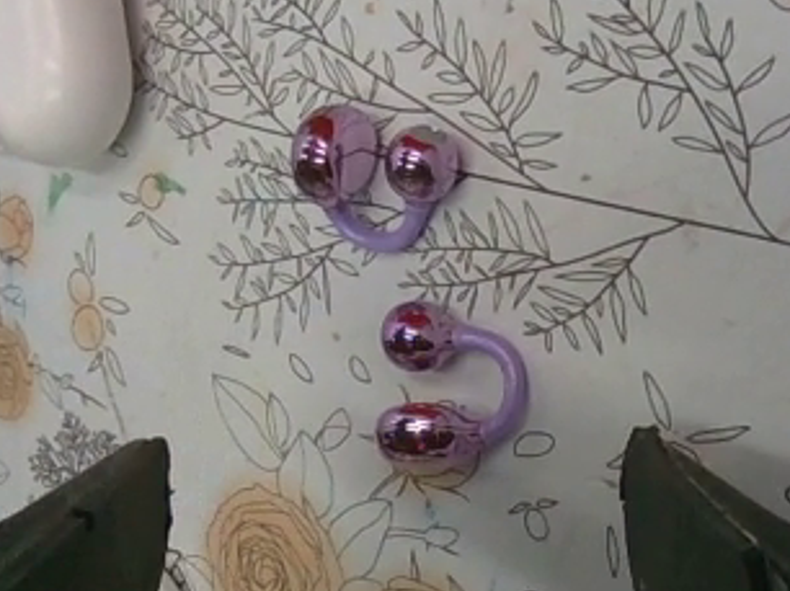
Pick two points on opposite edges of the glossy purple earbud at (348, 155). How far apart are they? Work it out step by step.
True size ~ 2.7 cm
Endpoints: (302, 124), (433, 211)
Size in the image = sqrt((433 - 302)**2 + (211 - 124)**2) = 157 px
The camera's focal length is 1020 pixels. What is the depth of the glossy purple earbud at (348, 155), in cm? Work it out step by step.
Distance = focal length * true size / size in the image = 1020 * 2.7 / 157 = 17.5 cm
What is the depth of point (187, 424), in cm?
23.0
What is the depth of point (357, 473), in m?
0.200
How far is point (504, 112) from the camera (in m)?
0.171
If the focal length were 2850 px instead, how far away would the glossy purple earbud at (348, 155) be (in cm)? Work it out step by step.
Distance = focal length * true size / size in the image = 2850 * 2.7 / 157 = 49.0 cm
